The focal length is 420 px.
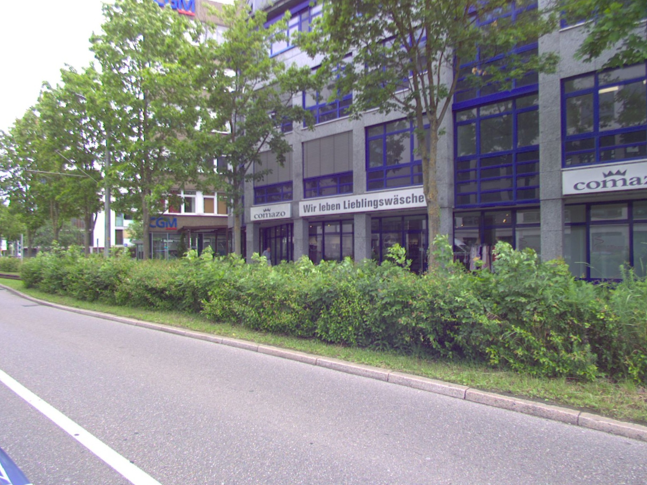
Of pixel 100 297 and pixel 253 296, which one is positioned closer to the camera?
pixel 253 296

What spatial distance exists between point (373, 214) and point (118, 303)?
35.5 feet

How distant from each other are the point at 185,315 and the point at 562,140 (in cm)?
1229

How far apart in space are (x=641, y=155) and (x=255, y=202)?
55.3ft

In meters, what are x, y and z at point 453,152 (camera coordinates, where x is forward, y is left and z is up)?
(15.91, -4.97, 3.33)

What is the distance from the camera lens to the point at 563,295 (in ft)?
15.2

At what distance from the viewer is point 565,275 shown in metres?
4.91

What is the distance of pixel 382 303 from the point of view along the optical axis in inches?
231

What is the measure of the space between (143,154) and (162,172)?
4819 mm

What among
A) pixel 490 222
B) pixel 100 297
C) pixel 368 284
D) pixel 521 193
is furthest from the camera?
pixel 490 222

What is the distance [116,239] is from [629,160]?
63.3m

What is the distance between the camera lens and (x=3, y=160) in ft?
114

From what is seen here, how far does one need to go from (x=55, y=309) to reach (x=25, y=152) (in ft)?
88.0

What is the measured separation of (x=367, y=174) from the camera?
59.1ft

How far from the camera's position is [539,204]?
15.6m

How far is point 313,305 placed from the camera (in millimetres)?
6697

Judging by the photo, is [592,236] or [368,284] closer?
[368,284]

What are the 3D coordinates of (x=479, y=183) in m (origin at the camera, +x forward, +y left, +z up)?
(15.37, -5.74, 2.11)

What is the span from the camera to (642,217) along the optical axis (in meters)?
14.0

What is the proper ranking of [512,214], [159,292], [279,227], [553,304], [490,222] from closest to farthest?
[553,304] → [159,292] → [512,214] → [490,222] → [279,227]

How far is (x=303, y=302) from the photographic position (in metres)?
6.64

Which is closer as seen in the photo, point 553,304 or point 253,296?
point 553,304

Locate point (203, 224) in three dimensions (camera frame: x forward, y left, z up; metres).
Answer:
(32.95, 9.55, 1.41)
